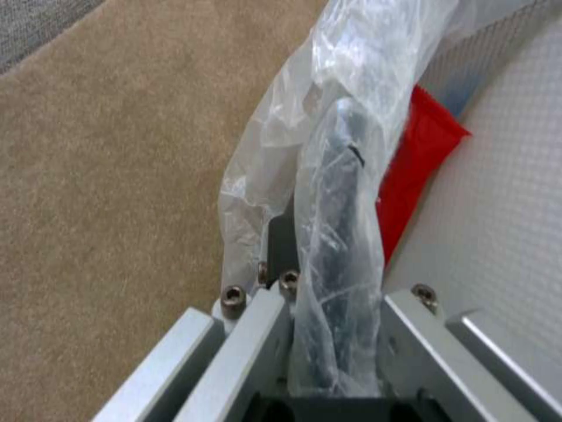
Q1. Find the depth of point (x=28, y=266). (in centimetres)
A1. roughly 30.6 centimeters

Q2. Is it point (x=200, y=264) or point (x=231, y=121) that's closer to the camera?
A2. point (x=200, y=264)

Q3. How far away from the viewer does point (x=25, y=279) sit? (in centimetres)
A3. roughly 30.1 centimeters

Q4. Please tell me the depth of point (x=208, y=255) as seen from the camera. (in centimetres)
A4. roughly 39.7 centimeters

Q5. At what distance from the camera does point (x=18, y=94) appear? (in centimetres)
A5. roughly 36.5 centimeters

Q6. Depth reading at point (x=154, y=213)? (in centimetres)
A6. roughly 38.5 centimeters

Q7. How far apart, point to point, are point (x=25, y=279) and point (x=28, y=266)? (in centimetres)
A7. roughly 1.1 centimeters

